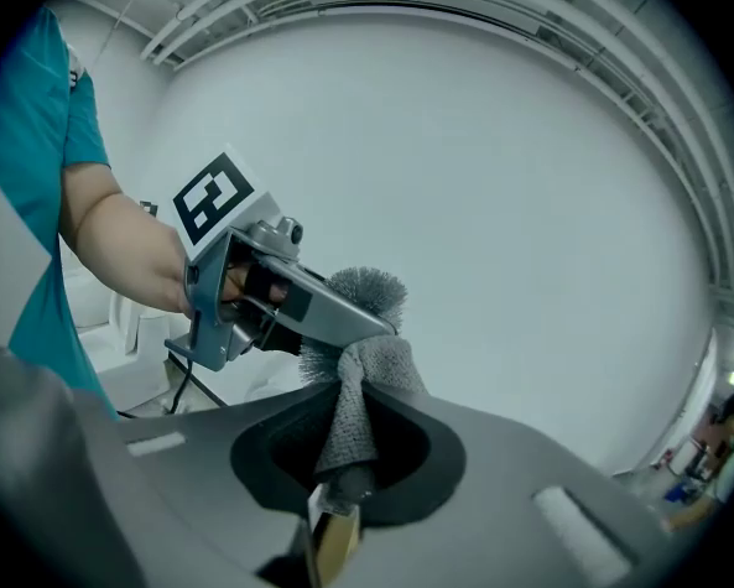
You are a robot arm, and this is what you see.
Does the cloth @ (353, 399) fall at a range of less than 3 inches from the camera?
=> No
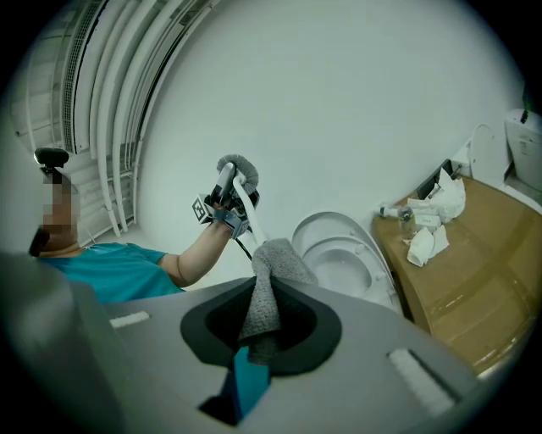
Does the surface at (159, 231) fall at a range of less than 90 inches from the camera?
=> Yes
